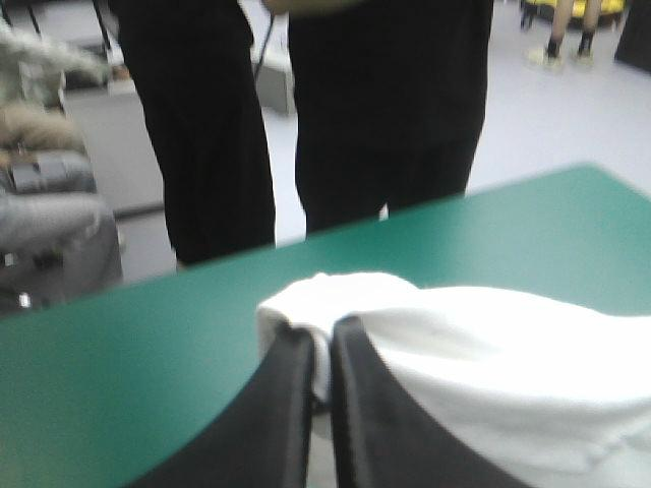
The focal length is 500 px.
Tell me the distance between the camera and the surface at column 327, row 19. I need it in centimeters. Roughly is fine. About 79 centimeters.
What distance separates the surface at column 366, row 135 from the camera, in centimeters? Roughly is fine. 89 centimeters, roughly.
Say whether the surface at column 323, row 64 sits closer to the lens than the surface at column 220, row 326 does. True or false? False.
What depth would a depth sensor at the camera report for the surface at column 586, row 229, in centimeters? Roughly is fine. That's 81 centimeters.
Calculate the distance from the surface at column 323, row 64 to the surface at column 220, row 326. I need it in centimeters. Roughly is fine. Best guess: 46 centimeters.
